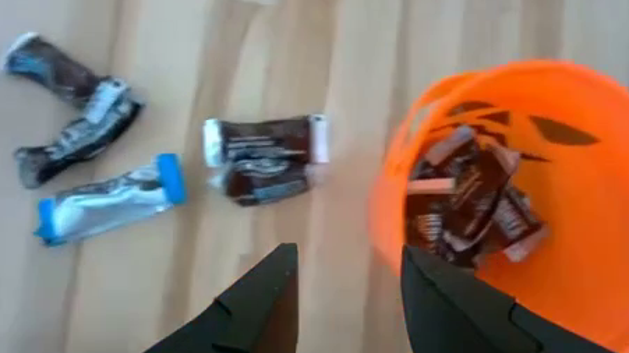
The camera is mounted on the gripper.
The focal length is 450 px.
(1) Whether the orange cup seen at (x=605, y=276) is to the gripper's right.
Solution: Yes
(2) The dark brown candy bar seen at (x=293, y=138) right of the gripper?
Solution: No
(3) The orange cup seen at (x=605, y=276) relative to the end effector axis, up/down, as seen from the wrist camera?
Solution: Down 7.1 cm
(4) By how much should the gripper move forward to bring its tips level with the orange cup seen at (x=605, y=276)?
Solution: Around 11.0 cm
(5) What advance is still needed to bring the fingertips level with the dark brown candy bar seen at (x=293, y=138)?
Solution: Around 19.0 cm
